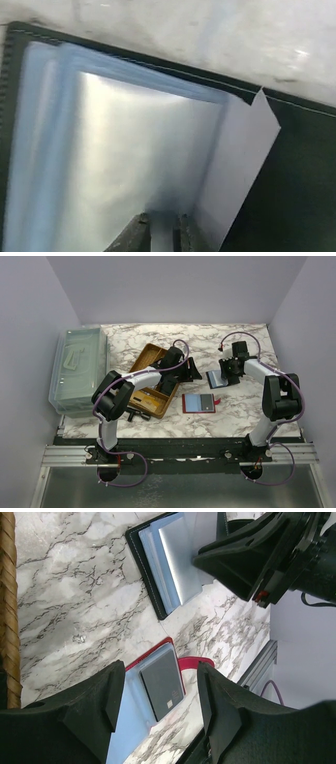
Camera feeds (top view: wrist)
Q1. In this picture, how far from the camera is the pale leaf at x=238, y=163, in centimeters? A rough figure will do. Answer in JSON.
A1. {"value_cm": 14}

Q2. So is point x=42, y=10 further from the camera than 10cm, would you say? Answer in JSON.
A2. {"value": true}

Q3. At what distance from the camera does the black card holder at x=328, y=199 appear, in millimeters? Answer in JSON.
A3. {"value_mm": 150}

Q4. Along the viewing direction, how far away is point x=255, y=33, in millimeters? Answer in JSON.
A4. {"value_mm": 151}

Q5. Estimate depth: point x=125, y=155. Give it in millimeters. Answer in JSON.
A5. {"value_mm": 156}

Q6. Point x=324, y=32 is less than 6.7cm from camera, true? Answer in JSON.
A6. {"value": false}

